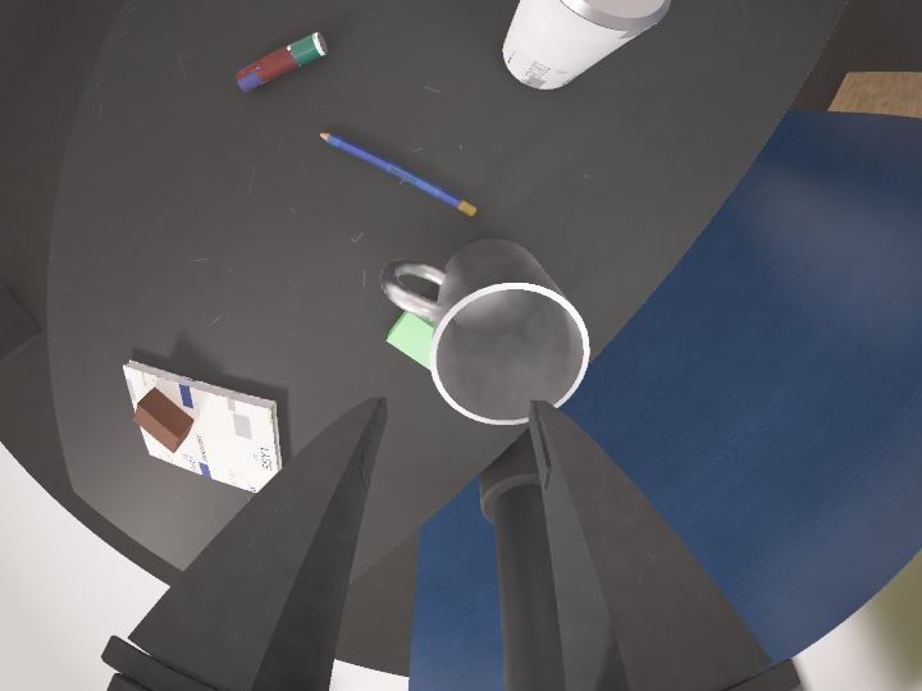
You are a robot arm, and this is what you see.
(1) Is the block at (412, 337) sitting left or right of the fingertips?
Solution: left
(2) The mug, the can: which is nearer to the fingertips?
Solution: can
(3) Check whether the end effector's approach axis comes within 4.7 centimetres of the pencil. Yes or no?
Solution: no
(4) Where's the block at (163, 420) relative to the claw, left or right?
Solution: left
(5) What distance lies between the battery and the tips of the gripper, in centimetres? Leave out the unit.
Solution: 24.9
(6) The book sits on which side of the fingers, left or right?
Solution: left
(7) How far would the fingers have to move in a straight line to touch pixel (126, 301), in centimetres? Leave out the unit.
Solution: 37.6
